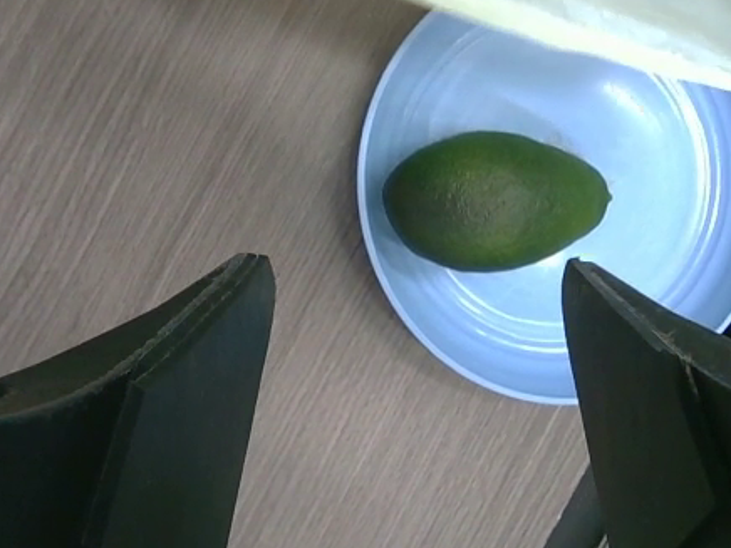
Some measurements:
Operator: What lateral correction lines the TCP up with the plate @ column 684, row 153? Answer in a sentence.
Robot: The left/right displacement of the plate relative to the tool tip is 5.1 inches to the right.
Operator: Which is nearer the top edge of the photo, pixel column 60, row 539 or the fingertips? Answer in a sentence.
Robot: The fingertips are nearer the top of the photo than pixel column 60, row 539.
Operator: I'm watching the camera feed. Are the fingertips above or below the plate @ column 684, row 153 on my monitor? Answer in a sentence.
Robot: The fingertips appear below the plate @ column 684, row 153 in the 2D image.
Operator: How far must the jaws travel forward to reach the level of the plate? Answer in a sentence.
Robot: The along-axis distance from the fingertips to the plate works out to 5.3 inches.
